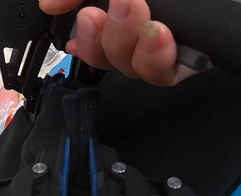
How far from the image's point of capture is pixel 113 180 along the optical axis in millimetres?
77

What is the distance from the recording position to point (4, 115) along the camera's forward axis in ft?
1.926

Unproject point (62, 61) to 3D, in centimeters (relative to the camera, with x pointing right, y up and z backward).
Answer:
(-17.2, 10.8, -50.5)

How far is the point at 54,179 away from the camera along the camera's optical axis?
2.81 inches

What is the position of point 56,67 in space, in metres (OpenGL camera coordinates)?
(-0.183, 0.089, -0.495)

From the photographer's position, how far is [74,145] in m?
0.107

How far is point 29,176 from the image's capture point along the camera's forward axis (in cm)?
6.6

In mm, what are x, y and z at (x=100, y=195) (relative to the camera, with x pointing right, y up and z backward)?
(-6, -41, -67)

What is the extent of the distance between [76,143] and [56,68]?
0.428m

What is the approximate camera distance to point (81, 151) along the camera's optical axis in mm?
108

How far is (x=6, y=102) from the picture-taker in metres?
0.642

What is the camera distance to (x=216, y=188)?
3.54 inches

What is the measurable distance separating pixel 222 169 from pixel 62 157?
0.316 feet

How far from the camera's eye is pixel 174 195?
2.65 inches
